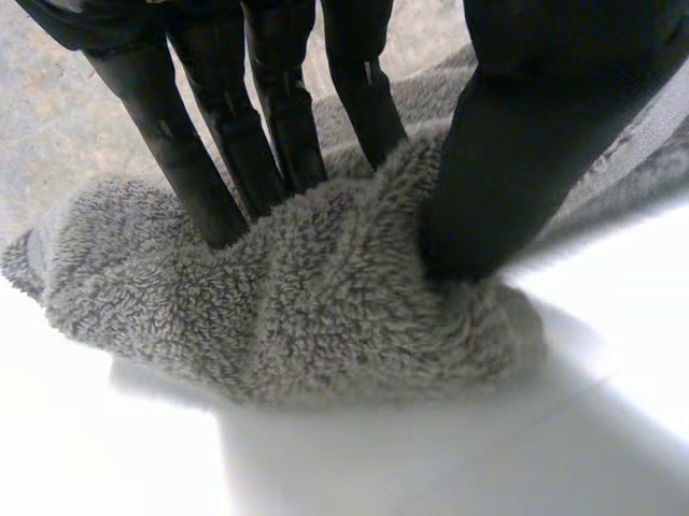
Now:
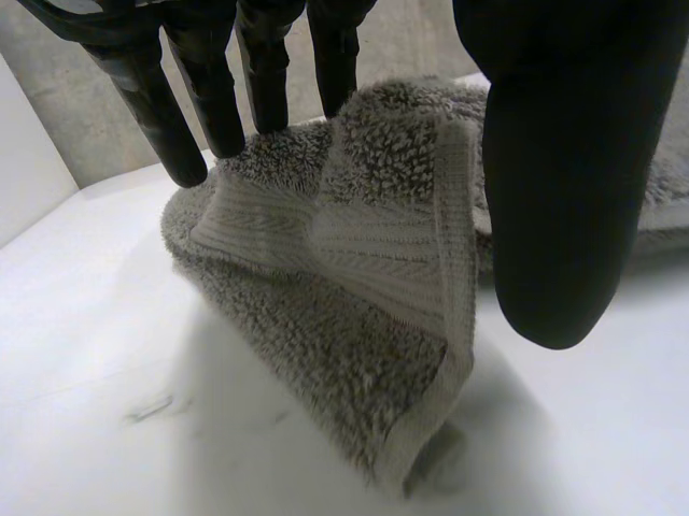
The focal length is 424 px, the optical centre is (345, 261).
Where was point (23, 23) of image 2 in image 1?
out of view
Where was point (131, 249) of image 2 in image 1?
out of view
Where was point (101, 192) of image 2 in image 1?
out of view
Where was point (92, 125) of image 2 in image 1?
out of view
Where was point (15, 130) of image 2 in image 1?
out of view
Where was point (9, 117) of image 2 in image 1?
out of view
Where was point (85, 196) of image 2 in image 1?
out of view
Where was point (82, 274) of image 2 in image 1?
out of view
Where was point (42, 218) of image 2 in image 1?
out of view
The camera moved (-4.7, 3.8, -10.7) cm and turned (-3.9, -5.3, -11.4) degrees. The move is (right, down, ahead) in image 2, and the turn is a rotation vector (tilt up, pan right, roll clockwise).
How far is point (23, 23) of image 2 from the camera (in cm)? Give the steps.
In image 1: out of view, so can't triangulate
Depth by eye ≈ 55.6 cm
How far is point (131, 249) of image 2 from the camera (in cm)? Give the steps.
In image 1: out of view, so can't triangulate
Depth by eye ≈ 31.3 cm
